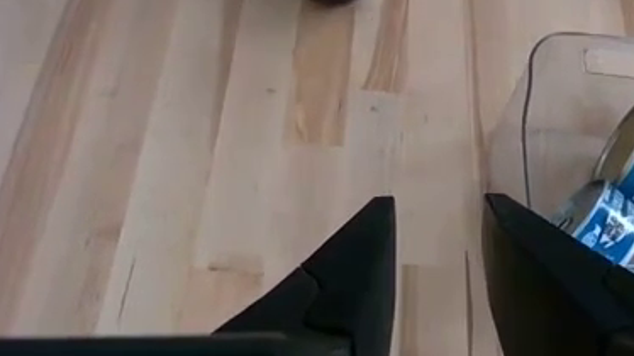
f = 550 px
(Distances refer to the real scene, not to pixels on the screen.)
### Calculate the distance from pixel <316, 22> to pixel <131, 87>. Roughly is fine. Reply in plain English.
It comes to 143 mm.

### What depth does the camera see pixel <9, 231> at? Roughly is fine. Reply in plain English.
Maybe 361 mm.

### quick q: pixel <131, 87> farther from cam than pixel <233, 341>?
yes

